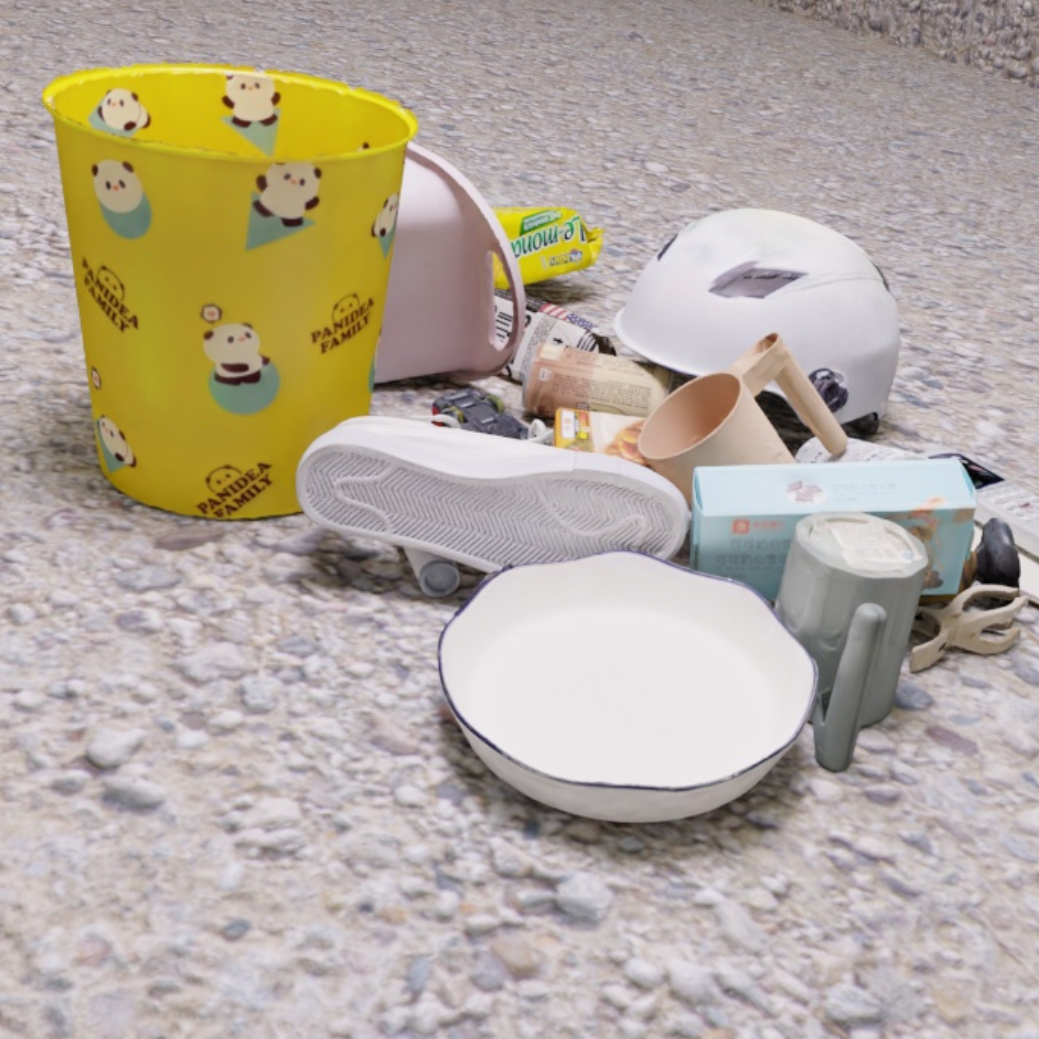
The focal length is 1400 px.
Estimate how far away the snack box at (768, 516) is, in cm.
88.3
